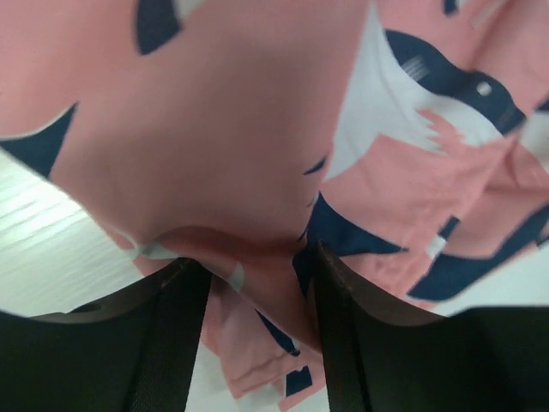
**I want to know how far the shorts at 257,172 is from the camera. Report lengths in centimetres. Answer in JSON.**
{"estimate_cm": 11.9}

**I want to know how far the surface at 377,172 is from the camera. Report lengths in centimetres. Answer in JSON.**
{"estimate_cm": 14.4}

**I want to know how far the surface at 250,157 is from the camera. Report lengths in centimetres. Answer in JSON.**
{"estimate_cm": 11.8}

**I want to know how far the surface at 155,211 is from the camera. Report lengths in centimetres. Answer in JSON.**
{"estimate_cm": 11.4}

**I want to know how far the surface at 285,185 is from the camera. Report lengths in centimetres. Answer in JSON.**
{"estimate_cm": 12.4}

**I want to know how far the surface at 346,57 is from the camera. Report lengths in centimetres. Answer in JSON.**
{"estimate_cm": 12.4}

